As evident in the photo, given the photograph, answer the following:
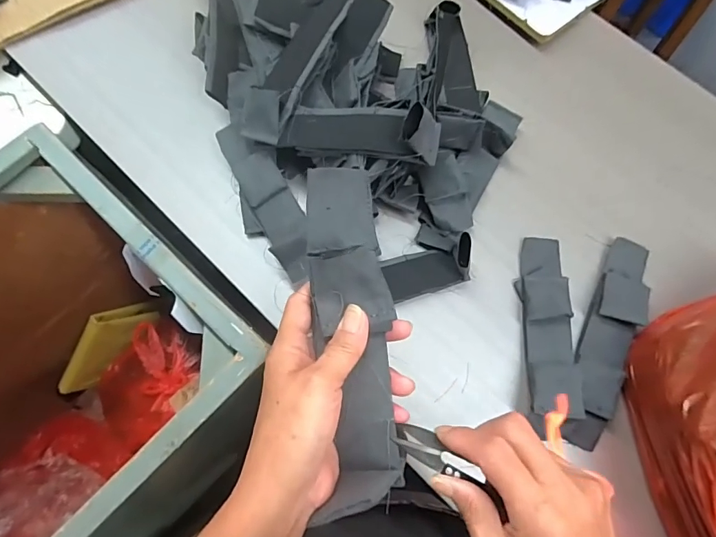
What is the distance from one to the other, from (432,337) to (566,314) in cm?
14.0

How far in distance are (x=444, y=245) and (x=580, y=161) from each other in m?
0.226

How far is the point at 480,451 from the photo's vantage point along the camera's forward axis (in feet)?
0.723

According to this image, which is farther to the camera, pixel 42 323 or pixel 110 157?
pixel 42 323

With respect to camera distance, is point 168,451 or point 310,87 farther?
point 310,87

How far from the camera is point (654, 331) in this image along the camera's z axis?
0.451 metres

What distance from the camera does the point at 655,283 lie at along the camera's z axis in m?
0.500

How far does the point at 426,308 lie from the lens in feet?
1.606

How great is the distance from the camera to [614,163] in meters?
0.561

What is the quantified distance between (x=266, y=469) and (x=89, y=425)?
1.246m

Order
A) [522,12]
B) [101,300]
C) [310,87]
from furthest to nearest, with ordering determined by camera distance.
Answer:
[101,300] → [522,12] → [310,87]

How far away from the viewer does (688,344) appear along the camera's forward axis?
402 millimetres

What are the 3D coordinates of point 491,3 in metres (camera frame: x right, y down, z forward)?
(0.184, -0.365, 0.611)

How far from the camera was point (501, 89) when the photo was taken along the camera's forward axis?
604mm

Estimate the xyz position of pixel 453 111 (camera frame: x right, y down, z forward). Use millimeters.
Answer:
(107, -175, 496)

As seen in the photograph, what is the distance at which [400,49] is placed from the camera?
595mm

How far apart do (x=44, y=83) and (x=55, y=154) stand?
127 millimetres

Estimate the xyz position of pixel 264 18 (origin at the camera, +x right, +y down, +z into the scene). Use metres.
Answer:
(-0.115, -0.305, 0.542)

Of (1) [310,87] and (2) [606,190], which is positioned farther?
(2) [606,190]

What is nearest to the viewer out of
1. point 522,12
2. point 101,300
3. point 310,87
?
point 310,87

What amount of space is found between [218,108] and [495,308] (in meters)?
0.410

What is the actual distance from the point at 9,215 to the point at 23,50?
22.4cm

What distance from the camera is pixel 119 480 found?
43.6 centimetres
